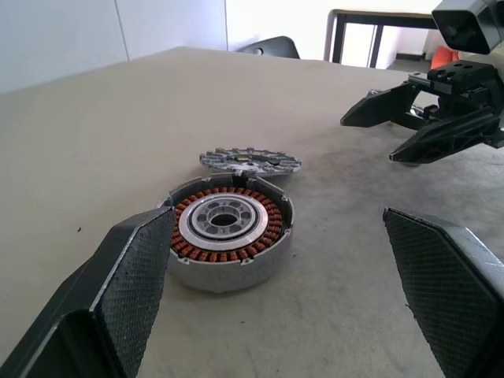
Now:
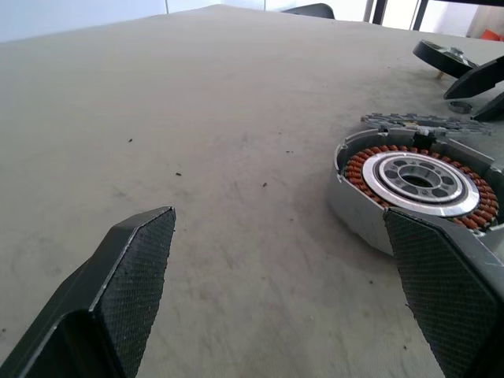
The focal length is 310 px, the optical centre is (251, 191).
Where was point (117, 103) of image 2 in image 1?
[66, 168]
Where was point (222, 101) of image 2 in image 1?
[170, 160]
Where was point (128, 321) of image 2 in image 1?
on the gripper
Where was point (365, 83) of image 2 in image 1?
[309, 128]
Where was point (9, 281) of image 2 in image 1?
out of view
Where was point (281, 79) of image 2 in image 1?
[230, 129]
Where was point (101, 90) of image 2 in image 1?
[51, 153]
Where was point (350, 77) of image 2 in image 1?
[295, 123]
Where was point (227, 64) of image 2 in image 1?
[180, 117]
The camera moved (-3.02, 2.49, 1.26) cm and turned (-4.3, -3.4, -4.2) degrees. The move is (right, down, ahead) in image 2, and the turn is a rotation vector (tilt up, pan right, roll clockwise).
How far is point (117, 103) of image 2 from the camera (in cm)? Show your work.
In image 1: (66, 168)
Lens distortion: small
Corrected for the turn = (66, 168) rotated by (4.3, 3.4, 4.2) degrees = (91, 133)
Shift in y = 133 - 103 = 30 px
Pixels from centre = 133 - 191 = -58 px
Depth = (focal length × move down - pixels from centre × move ahead) / shift = (310 × 2.49 - (-58) × 1.26) / 30 = (771.9 - (-73.08)) / 30 = 844.98 / 30 = 28.2 cm
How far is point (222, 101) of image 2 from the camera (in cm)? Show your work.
In image 1: (170, 160)
Lens distortion: small
Corrected for the turn = (170, 160) rotated by (4.3, 3.4, 4.2) degrees = (192, 132)
Shift in y = 132 - 101 = 31 px
Pixels from centre = 132 - 191 = -59 px
Depth = (focal length × move down - pixels from centre × move ahead) / shift = (310 × 2.49 - (-59) × 1.26) / 31 = (771.9 - (-74.34)) / 31 = 846.24 / 31 = 27.3 cm
